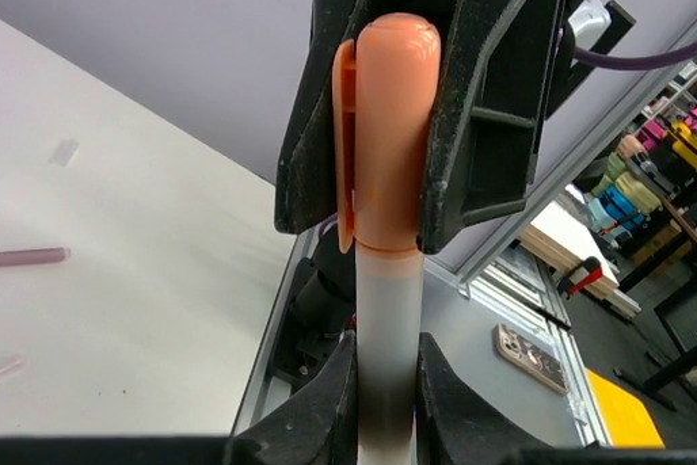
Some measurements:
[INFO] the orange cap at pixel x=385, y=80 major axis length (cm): 4.1
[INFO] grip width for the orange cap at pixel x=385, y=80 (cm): 1.7
